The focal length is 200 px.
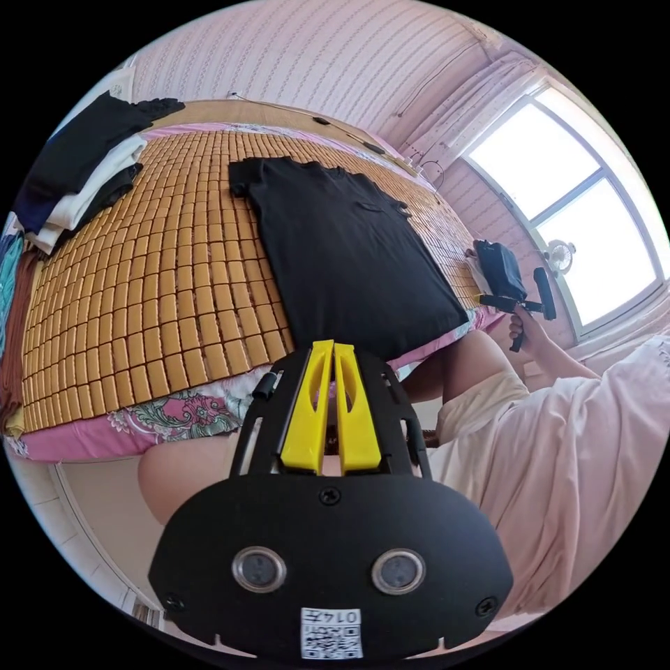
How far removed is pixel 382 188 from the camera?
578mm

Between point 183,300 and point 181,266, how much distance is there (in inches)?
2.13

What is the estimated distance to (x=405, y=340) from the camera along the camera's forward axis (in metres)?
0.335

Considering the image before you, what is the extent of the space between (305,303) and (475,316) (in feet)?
1.844

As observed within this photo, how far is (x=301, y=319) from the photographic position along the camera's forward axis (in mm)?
252

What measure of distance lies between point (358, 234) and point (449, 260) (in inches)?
15.56

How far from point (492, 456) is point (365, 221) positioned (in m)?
0.513

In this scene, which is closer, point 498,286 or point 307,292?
point 307,292

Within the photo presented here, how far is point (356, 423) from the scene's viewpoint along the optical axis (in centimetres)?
7.3

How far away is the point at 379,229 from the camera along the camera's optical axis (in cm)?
42.8

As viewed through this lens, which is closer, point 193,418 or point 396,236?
point 193,418

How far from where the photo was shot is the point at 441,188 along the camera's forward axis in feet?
4.548

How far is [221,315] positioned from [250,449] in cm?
19.1

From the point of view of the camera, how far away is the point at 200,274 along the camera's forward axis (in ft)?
0.681

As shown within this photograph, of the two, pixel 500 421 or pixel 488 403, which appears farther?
pixel 488 403

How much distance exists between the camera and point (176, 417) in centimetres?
15.9

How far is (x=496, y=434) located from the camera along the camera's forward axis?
20.5cm

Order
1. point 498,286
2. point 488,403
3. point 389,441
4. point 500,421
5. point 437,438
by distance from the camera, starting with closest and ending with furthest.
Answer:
1. point 389,441
2. point 500,421
3. point 488,403
4. point 437,438
5. point 498,286

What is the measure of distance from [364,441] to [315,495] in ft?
0.089

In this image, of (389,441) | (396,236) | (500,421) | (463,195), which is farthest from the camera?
(463,195)

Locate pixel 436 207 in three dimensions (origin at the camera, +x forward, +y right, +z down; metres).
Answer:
(0.819, 0.526, -0.710)

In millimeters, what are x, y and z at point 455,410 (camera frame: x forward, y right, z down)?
(318, 223, 129)

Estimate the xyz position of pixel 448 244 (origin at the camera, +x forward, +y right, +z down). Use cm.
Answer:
(64.3, 43.5, -38.0)
